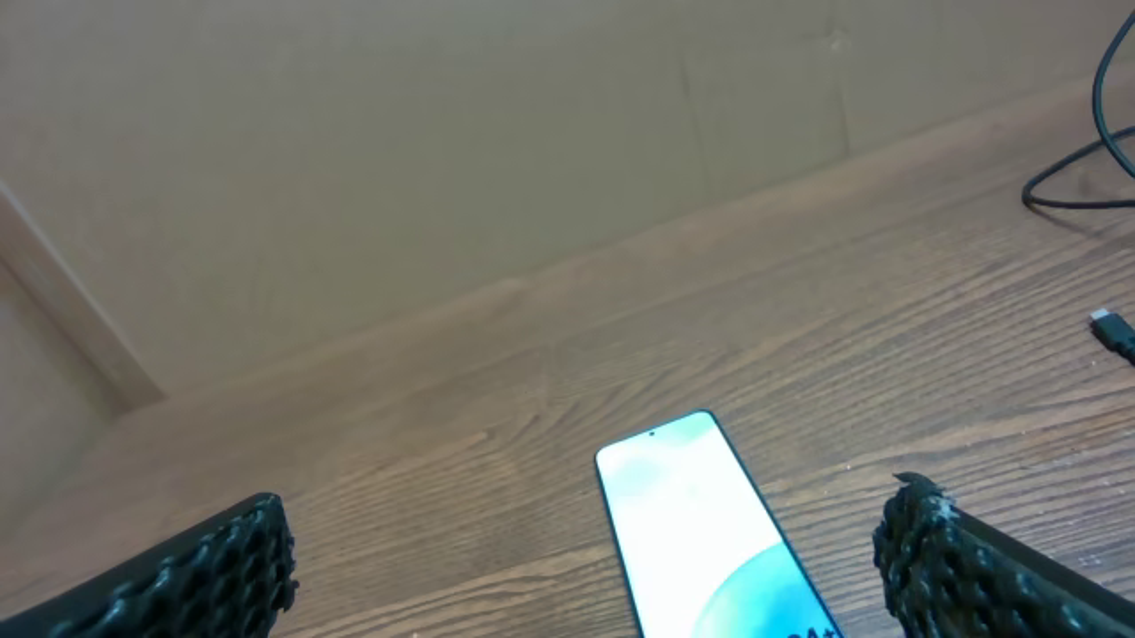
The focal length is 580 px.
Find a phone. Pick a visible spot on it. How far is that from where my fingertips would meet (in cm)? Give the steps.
Where the fingertips would meet: at (563, 523), depth ~ 9.5 cm
Phone: at (719, 583), depth ~ 24.7 cm
Forward = object depth - fingertip depth = 24.7 - 9.5 = 15.2 cm
Right of the fingertips ~ 6.6 cm
Down from the fingertips ~ 8.0 cm
Straight-line distance = sqrt(forward**2 + right**2 + down**2) = sqrt(15.2**2 + 6.6**2 + 8.0**2) = 18.4 cm
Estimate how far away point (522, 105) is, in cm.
55.8
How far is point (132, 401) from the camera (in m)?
0.673
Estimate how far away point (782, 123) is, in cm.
58.2
